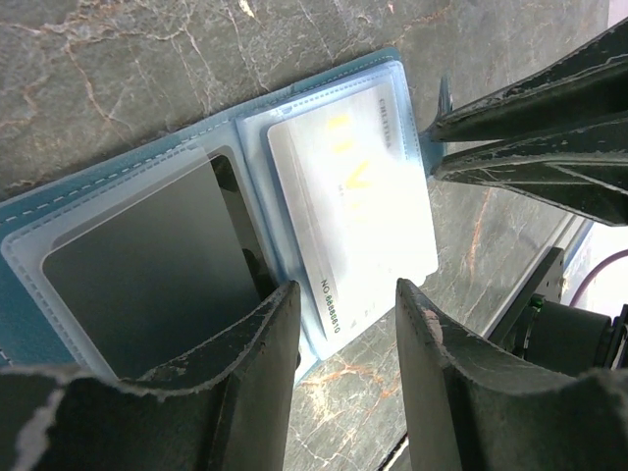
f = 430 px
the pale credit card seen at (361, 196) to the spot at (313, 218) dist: 2.3 cm
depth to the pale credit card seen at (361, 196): 15.5 cm
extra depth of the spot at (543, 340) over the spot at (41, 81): 22.5 cm
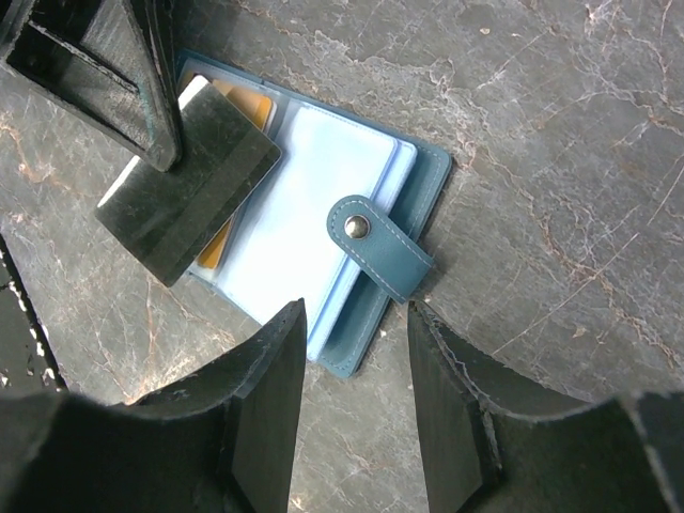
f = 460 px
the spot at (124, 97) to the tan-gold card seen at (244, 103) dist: 5.1 cm
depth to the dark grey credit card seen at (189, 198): 21.3 cm
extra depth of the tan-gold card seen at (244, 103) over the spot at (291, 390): 10.6 cm
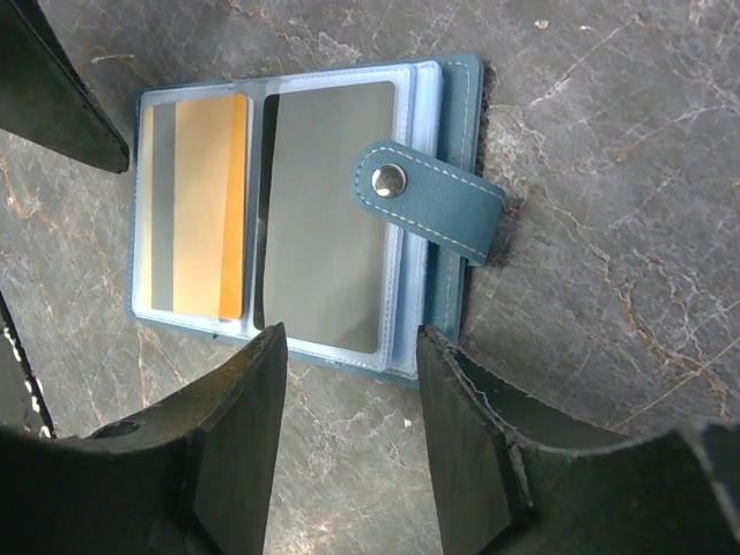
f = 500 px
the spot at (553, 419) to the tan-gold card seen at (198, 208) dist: 15.9 cm
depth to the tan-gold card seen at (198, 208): 19.6 cm
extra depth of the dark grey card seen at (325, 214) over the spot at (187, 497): 10.6 cm
